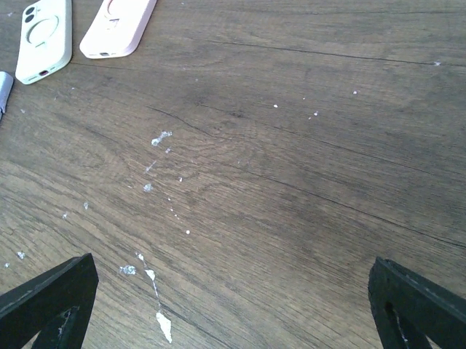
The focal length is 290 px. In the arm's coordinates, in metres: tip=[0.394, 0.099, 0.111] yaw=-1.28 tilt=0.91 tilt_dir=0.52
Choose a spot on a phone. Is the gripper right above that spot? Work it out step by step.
Phone: pixel (46, 43)
Spot straight below the gripper: (278, 291)
Offset right in the picture ~ -0.274 m
Offset up in the picture ~ 0.293 m
Picture right, in the arm's axes = (cos(yaw), sin(yaw)) = (cos(-1.28), sin(-1.28)) = (0.287, -0.958)
Picture up, in the arm's axes = (-sin(yaw), cos(yaw)) = (0.958, 0.287)
Move = offset right * picture right + offset up * picture up = -0.274 * (0.287, -0.958) + 0.293 * (0.958, 0.287) = (0.202, 0.347) m
Target = tip + move = (0.394, 0.099) + (0.202, 0.347) = (0.596, 0.446) m
Length of the move = sqrt(0.202**2 + 0.347**2) = 0.402 m
Lined up (within 0.02 m)? 0.402 >= 0.02, so no
